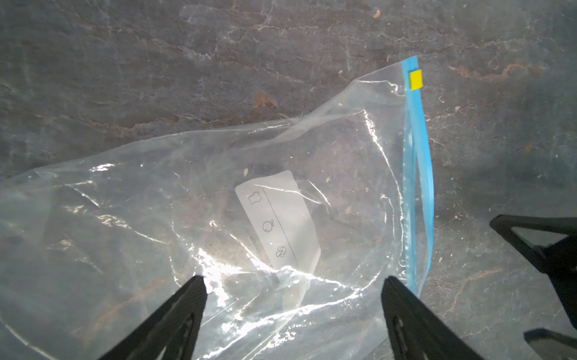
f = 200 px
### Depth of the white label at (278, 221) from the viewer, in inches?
I'd say 7.4 inches.

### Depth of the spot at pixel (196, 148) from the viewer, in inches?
I'd say 6.4 inches.

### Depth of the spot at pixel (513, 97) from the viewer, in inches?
I'd say 10.6 inches.

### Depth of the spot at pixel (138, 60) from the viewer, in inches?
I'd say 5.7 inches.

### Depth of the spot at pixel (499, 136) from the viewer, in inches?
I'd say 10.6 inches.

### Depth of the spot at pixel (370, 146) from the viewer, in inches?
I'd say 8.3 inches.

